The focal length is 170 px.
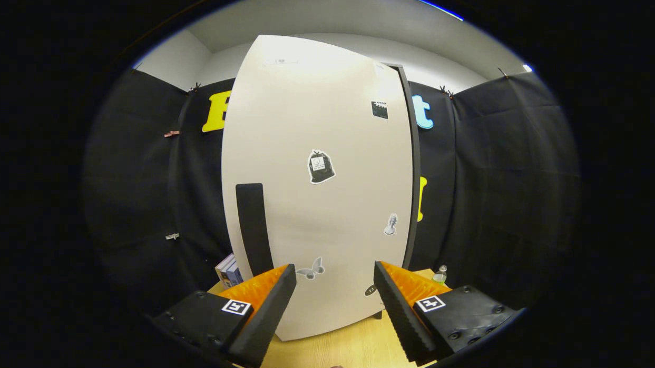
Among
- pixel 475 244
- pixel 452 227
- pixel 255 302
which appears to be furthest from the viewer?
pixel 452 227

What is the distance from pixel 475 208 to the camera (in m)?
0.68

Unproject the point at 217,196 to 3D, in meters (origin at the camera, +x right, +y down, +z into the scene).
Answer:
(-0.545, 0.061, 0.730)

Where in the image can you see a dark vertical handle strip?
(254, 228)

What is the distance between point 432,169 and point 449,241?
0.53 metres

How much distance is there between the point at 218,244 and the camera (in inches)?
28.34

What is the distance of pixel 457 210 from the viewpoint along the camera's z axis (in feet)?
2.64

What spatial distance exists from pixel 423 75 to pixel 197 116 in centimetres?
149.0

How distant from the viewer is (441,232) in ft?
2.79

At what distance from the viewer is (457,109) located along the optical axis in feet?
2.57

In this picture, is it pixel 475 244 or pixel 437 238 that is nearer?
pixel 475 244

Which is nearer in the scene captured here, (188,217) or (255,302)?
(255,302)

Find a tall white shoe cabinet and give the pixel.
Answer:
[319, 196]

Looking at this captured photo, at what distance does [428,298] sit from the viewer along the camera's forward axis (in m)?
0.07

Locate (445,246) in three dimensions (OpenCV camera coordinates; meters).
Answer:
(0.744, 0.440, 0.836)

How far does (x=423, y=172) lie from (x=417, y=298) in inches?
35.64

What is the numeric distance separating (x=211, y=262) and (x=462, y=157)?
1622 mm

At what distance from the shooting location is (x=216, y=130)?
0.74 m

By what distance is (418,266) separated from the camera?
2.852 ft

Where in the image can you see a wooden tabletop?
[340,351]

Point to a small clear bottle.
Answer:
[440, 274]
